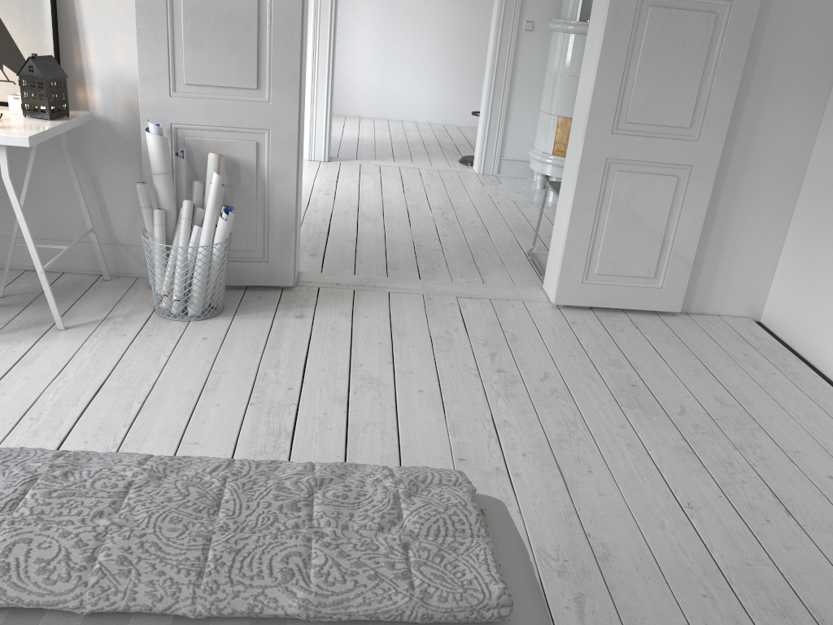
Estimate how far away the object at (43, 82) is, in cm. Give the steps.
Opposite edges: (43, 55), (43, 119)
Physical size ≈ 25.6 cm
Apparent size = 119 − 55 = 64 px
Focal length ≈ 720 px
Distance from the camera = focal length × physical size ÷ apparent size = 720 × 25.6 ÷ 64 = 288.0 cm
